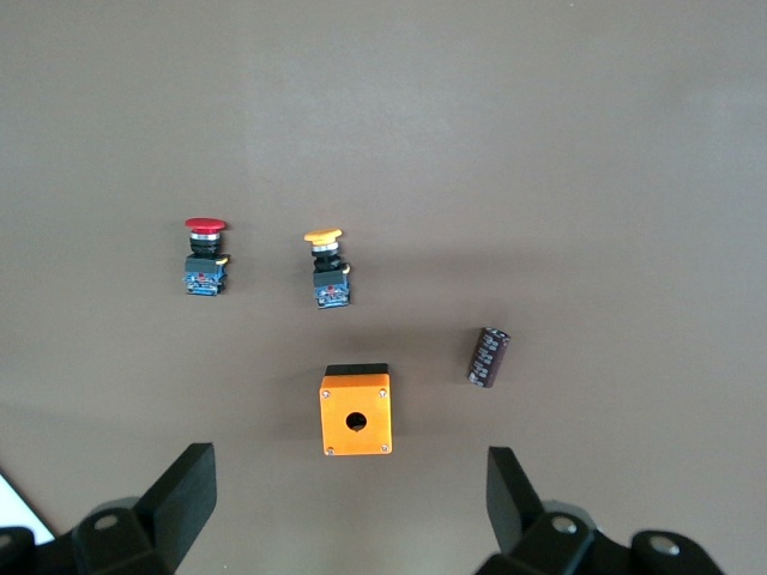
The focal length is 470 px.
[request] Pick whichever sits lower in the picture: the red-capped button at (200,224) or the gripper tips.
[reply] the gripper tips
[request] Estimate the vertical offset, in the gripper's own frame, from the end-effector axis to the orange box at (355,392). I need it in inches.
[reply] down 3.2
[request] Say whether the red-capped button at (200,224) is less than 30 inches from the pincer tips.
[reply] yes
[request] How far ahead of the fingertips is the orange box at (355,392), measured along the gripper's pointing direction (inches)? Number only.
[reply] 12.1
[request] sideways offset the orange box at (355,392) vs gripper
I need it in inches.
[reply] left 0.7
